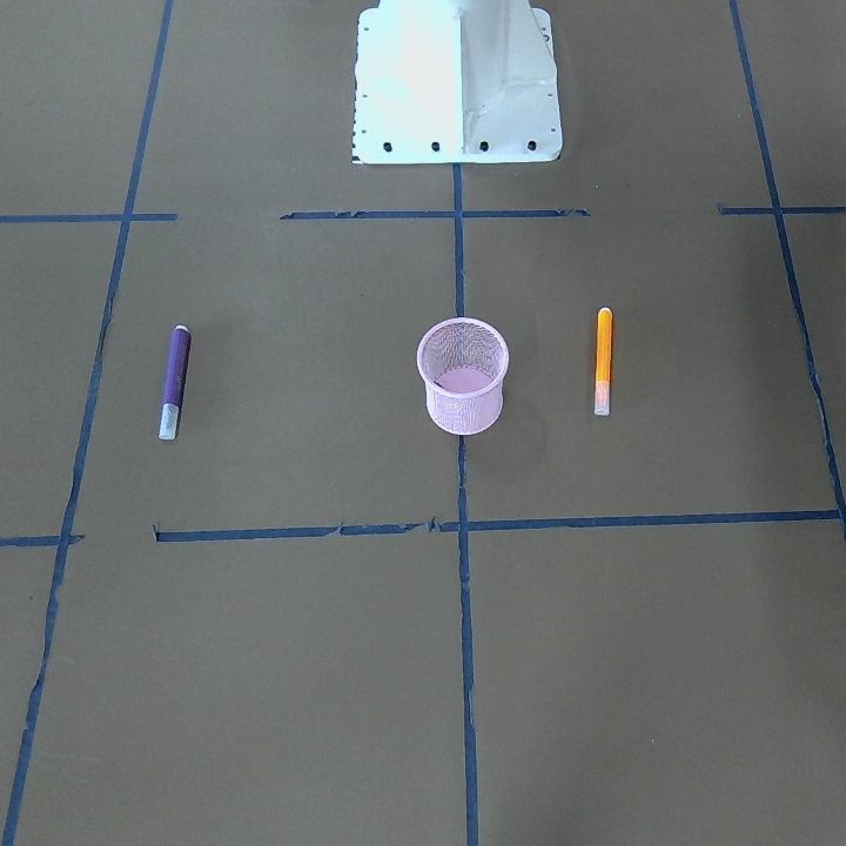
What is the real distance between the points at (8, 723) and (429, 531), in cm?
41.8
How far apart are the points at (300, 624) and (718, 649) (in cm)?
40.8
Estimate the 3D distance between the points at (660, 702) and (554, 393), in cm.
34.0
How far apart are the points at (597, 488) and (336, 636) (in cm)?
30.2
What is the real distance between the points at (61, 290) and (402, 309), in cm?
38.8
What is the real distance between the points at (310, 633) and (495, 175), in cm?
59.2
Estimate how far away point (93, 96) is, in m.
1.049
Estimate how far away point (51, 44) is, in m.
1.076
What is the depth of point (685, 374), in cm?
91.8
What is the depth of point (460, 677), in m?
0.774
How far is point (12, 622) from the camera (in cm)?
77.8
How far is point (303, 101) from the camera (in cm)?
106.2
